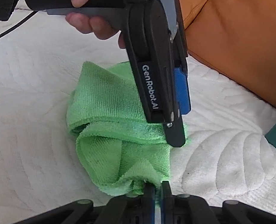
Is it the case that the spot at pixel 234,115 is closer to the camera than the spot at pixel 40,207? No
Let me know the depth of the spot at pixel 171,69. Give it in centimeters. Roughly 15.2 centimetres.
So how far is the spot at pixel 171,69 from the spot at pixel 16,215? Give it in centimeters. I get 15.3 centimetres.
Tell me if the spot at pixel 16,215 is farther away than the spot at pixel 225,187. No
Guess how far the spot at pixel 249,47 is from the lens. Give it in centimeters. The depth is 42.3 centimetres.
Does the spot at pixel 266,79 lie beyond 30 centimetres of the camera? Yes
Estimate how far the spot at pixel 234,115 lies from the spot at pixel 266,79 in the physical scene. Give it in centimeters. Approximately 15.6 centimetres.
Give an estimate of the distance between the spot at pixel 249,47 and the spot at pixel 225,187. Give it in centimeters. About 35.0 centimetres.
